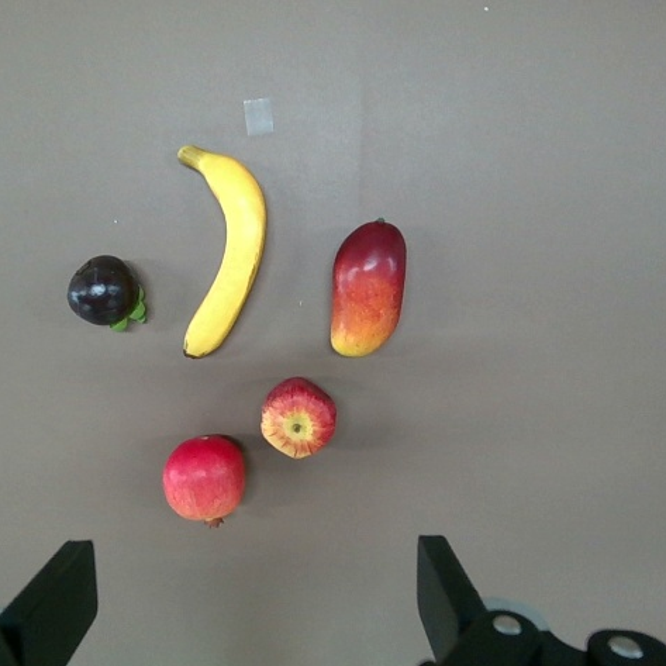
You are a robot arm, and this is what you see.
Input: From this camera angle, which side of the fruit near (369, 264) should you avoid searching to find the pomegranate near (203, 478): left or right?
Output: Right
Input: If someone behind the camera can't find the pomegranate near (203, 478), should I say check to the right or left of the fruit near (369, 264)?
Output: Left
